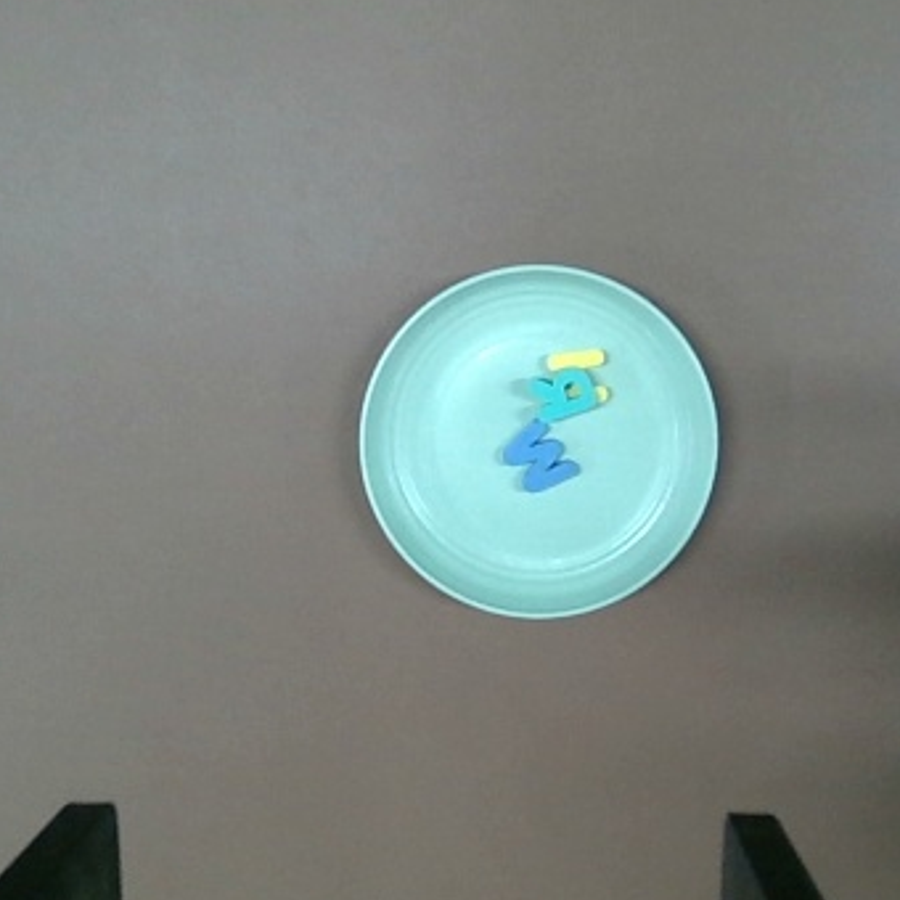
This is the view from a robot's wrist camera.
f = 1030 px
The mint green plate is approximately 20.1 cm in width.
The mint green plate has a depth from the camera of 59.9 cm.
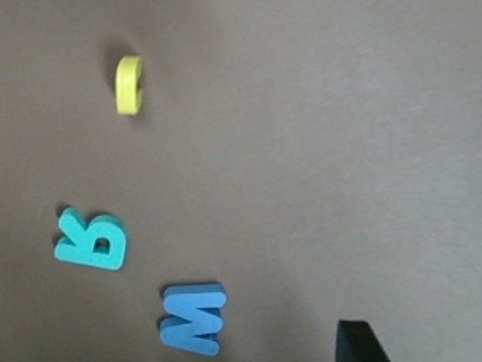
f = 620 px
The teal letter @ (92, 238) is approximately 3.3 cm in width.
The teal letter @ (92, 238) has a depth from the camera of 30.0 cm.
